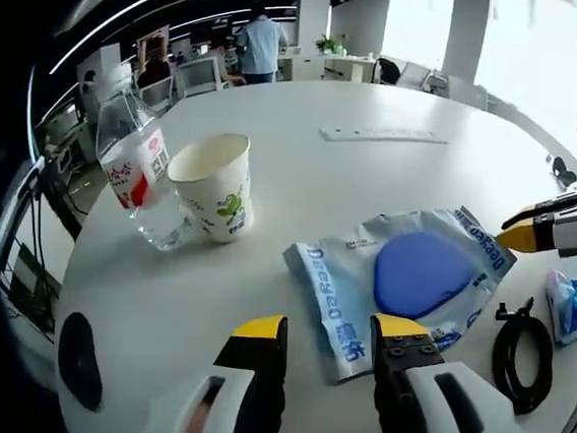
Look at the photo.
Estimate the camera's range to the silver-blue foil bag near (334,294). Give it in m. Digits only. 0.147
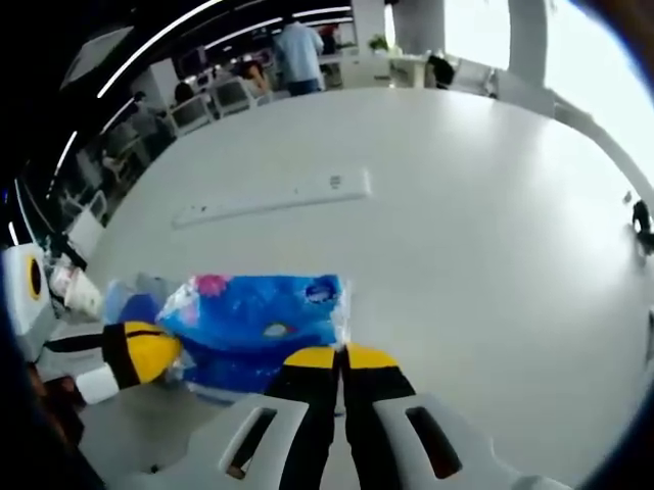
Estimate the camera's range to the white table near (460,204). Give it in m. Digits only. 0.216
